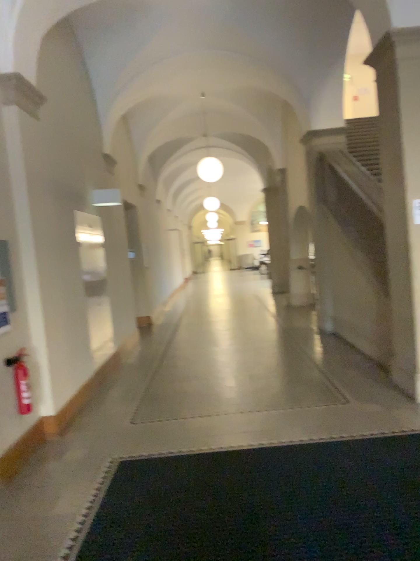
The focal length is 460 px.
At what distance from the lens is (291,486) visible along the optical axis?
2.96m

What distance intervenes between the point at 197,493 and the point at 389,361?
2.84 metres

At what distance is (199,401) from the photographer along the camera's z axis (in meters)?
4.73

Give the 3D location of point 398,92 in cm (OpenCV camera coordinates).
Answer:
(168, -162, 411)

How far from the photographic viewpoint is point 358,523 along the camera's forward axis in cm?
252

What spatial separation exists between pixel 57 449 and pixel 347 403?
2621mm

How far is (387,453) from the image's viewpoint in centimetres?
325

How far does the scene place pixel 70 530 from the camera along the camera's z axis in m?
2.70

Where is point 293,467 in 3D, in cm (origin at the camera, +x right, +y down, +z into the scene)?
(59, 134, 321)

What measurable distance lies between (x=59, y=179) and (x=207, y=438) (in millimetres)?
3025

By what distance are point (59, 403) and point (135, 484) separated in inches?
63.2

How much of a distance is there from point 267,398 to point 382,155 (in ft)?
8.65

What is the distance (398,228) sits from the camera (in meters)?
4.36

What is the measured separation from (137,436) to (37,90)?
11.1 ft

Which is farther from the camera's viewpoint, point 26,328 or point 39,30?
point 39,30

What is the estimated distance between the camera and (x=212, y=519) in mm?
2688

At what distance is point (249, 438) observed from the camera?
3.75 m

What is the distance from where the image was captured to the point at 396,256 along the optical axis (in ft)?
14.6

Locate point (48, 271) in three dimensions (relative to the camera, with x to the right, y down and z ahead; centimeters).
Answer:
(-154, -3, 442)
